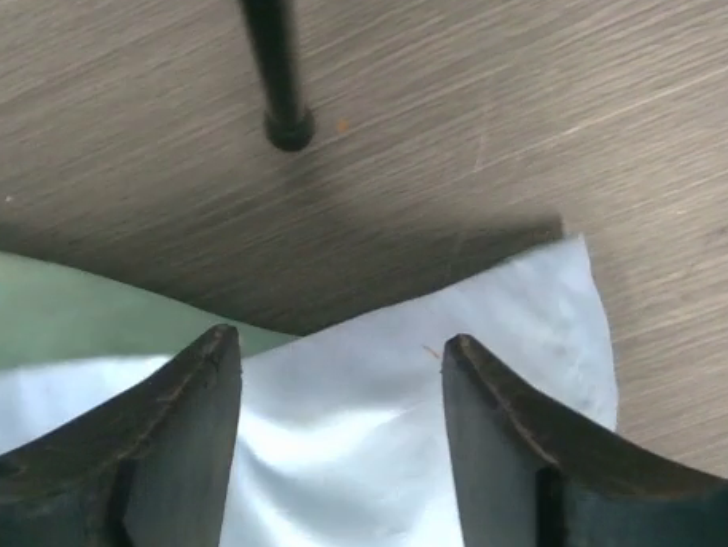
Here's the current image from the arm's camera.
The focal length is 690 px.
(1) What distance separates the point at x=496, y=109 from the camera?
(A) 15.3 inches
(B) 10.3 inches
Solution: (B) 10.3 inches
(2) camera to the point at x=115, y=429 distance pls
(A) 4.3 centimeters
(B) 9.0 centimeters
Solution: (B) 9.0 centimeters
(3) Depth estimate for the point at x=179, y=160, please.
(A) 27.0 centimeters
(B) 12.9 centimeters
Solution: (A) 27.0 centimeters
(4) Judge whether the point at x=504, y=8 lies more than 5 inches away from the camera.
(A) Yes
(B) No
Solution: (A) Yes
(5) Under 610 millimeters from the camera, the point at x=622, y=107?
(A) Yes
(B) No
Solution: (A) Yes
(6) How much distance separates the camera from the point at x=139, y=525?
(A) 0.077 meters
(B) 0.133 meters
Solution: (A) 0.077 meters
